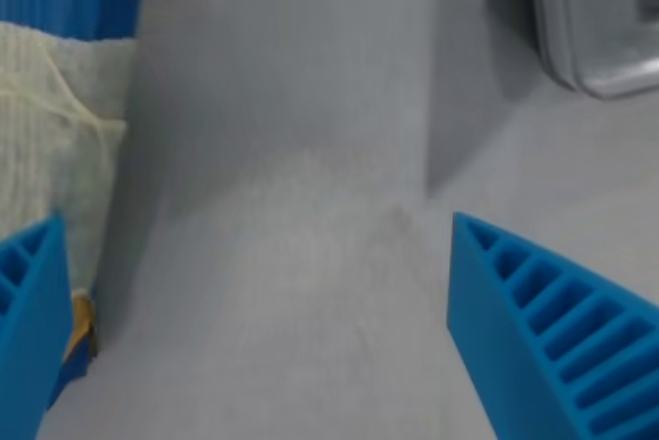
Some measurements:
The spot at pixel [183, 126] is 0.0 in above the tabletop.
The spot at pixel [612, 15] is 0.7 in above the tabletop.
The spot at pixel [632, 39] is 0.8 in above the tabletop.
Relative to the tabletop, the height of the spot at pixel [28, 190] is 1.2 in.
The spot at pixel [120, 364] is 0.0 in above the tabletop.
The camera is 8.3 in above the tabletop.
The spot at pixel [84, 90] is 1.2 in above the tabletop.
